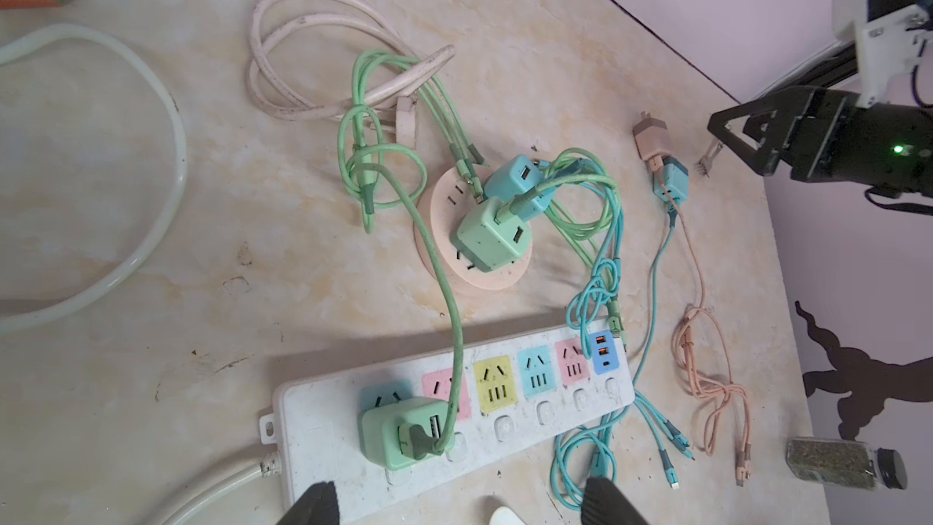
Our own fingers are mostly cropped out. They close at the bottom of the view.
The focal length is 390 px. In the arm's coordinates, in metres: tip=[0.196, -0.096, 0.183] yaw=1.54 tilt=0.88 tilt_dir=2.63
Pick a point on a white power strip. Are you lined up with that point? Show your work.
White power strip: at (316, 422)
Where the gripper would land if lowered straight down: (324, 452)
Offset right in the picture ≈ -0.006 m
Offset up in the picture ≈ 0.015 m
Picture right, in the arm's axes = (cos(yaw), sin(yaw)) = (cos(1.54), sin(1.54)) = (0.031, 1.000)
Picture up, in the arm's axes = (-sin(yaw), cos(yaw)) = (-1.000, 0.031)
Move = offset right × picture right + offset up × picture up = -0.006 × (0.031, 1.000) + 0.015 × (-1.000, 0.031) = (-0.015, -0.006) m
Target = tip + move = (0.196, -0.096) + (-0.015, -0.006) = (0.181, -0.102) m
Length of the move = √((-0.015)² + (-0.006)²) = 0.016 m
Lined up (within 0.02 m)? 0.016 < 0.02, so yes
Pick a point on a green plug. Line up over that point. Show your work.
Green plug: at (394, 433)
Where the gripper would land if lowered straight down: (324, 452)
Offset right in the picture ≈ 0.024 m
Offset up in the picture ≈ 0.011 m
Picture right, in the arm's axes = (cos(yaw), sin(yaw)) = (cos(1.54), sin(1.54)) = (0.031, 1.000)
Picture up, in the arm's axes = (-sin(yaw), cos(yaw)) = (-1.000, 0.031)
Move = offset right × picture right + offset up × picture up = 0.024 × (0.031, 1.000) + 0.011 × (-1.000, 0.031) = (-0.010, 0.024) m
Target = tip + move = (0.196, -0.096) + (-0.010, 0.024) = (0.186, -0.072) m
Length of the move = √((-0.010)² + 0.024²) = 0.026 m
Lined up to begin with (within 0.02 m)? 0.026 ≥ 0.02, so no
